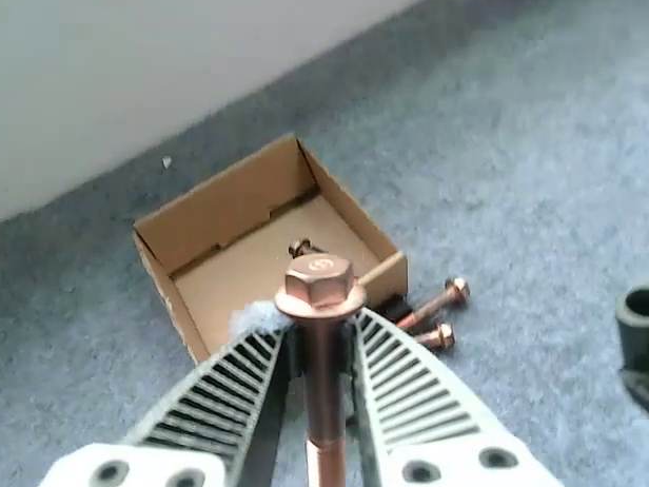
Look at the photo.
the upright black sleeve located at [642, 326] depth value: 0.141 meters
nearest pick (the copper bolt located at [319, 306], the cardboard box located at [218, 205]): the copper bolt
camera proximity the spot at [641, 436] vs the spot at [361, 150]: the spot at [641, 436]
